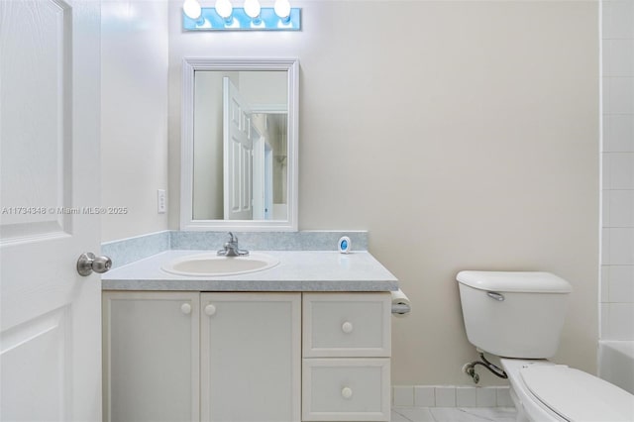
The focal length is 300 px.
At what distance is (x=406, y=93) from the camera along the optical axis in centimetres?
149

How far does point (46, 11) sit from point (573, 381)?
5.99ft

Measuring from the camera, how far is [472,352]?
1.49 metres

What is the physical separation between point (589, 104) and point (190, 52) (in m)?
1.96

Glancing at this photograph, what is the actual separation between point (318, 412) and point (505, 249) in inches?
45.0

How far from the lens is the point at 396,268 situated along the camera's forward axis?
150cm

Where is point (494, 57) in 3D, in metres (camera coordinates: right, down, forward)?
(0.86, -0.74, 1.48)

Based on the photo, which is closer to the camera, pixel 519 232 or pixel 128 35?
pixel 128 35

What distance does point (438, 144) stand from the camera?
4.87 ft

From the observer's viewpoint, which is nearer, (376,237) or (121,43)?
(121,43)

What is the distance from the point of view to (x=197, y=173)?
1517mm

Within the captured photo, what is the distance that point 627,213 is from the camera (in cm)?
145

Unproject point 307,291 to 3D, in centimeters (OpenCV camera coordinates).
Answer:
(-3, 25, 95)

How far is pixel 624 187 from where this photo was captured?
1.45m

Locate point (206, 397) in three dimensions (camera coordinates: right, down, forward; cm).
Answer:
(-34, 58, 95)

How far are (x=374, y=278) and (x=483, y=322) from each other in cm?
72

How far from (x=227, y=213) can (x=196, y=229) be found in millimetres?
165

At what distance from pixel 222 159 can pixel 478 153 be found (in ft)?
4.12

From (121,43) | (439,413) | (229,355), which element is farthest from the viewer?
(439,413)

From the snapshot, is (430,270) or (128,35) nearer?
(128,35)

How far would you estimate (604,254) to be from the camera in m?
1.46

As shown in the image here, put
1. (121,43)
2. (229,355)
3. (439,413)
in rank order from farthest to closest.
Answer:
(439,413) → (121,43) → (229,355)

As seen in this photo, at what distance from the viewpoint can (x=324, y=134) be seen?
1.50 m
